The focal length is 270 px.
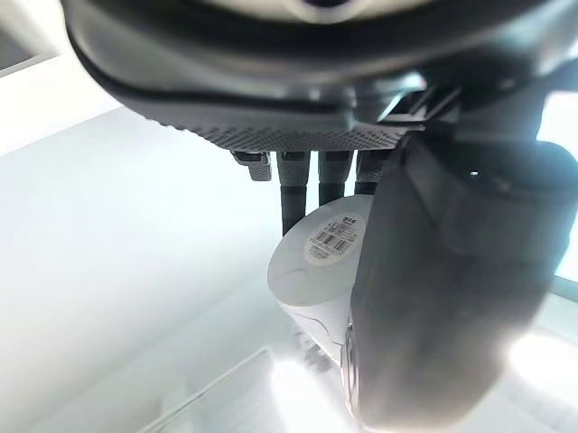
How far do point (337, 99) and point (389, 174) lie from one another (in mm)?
18

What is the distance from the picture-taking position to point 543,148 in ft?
0.14

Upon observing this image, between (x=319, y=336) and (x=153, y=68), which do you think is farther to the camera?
(x=319, y=336)

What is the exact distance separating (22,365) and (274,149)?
1647mm

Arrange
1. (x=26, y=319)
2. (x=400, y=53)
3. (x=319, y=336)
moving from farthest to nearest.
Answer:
(x=26, y=319)
(x=319, y=336)
(x=400, y=53)

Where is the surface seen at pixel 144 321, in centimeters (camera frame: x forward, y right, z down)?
(134.3, -79.0, 46.2)

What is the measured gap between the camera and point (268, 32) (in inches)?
1.60

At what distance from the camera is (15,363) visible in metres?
1.06

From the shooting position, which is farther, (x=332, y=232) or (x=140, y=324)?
(x=140, y=324)

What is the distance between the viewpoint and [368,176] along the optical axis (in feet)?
0.47

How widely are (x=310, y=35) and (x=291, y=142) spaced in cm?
3.1

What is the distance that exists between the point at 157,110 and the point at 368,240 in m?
0.05

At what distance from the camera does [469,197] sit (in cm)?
4.3

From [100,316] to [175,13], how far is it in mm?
1526

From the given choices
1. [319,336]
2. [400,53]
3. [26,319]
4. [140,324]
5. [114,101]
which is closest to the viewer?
[400,53]

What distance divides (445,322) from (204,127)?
68mm

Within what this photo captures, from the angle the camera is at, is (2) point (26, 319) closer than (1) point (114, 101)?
No

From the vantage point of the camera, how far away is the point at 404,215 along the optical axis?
52 mm

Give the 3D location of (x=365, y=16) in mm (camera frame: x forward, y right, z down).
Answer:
(39, 9, -31)

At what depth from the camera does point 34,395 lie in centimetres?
115.3

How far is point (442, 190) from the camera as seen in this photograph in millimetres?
45

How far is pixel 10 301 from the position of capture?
3.184 feet

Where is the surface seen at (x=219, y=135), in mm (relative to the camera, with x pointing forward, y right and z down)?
(70, -21, -24)
